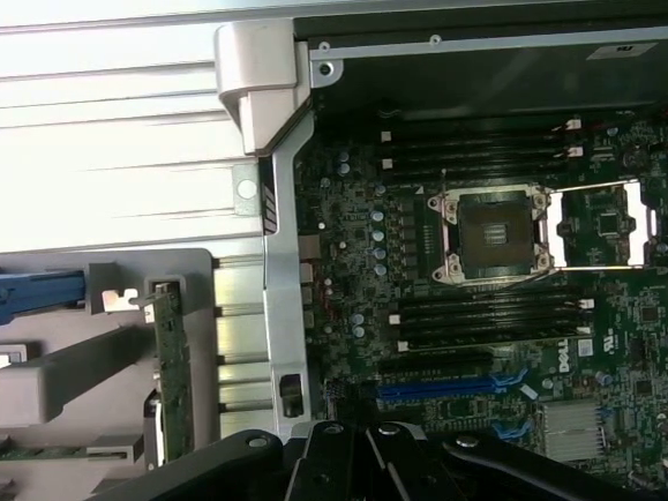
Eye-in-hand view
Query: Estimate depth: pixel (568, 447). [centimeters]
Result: 35.3 cm from the camera.
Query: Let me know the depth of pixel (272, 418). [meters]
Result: I'd estimate 0.369 m.
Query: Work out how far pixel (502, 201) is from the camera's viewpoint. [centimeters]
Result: Its depth is about 35.3 cm.
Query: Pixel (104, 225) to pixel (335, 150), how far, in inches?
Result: That's roughly 7.7 in.
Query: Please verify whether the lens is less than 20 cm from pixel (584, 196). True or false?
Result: false
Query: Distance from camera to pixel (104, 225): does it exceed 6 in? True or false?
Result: true
